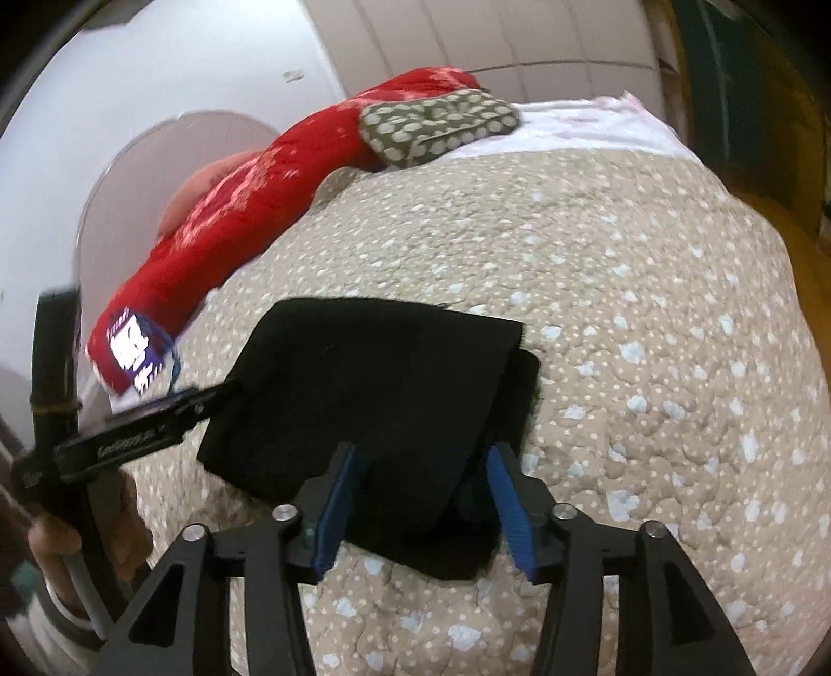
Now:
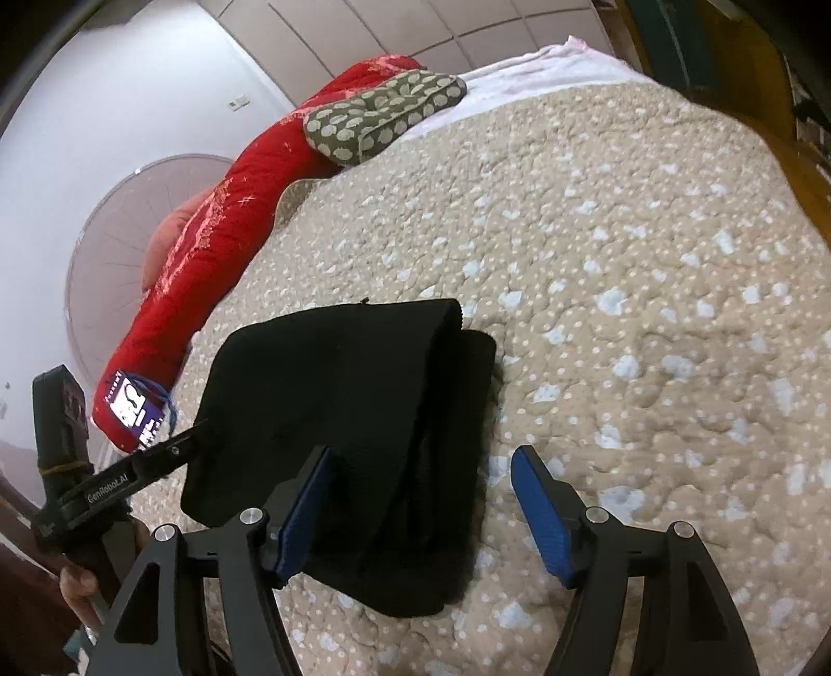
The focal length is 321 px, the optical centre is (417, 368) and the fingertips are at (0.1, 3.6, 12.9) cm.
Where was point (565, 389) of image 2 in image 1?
[589, 411]
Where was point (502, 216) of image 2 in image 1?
[549, 259]
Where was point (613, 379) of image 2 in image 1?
[626, 411]
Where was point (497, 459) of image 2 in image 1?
[529, 456]
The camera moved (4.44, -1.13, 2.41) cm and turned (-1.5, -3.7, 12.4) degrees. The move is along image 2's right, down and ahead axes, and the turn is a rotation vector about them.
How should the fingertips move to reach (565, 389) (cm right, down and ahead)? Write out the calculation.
Same point in image 1: (589, 411)
Lens distortion: too large to triangulate
Depth: about 13.1 cm
Right of the camera: about 6.5 cm
Down from the camera: about 0.9 cm
From the fingertips = (right, down, depth) - fingertips = (6.5, 0.9, 13.1) - (0.1, 3.6, 12.9) = (6.4, -2.7, 0.2) cm
Is that point where the fingertips would close? no
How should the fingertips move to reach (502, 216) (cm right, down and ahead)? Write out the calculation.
Same point in image 1: (549, 259)
Lens distortion: too large to triangulate
Depth: about 22.9 cm
Right of the camera: about 6.7 cm
Down from the camera: about -12.1 cm
From the fingertips = (right, down, depth) - fingertips = (6.7, -12.1, 22.9) - (0.1, 3.6, 12.9) = (6.6, -15.7, 10.0) cm
Is that point where the fingertips would close? no
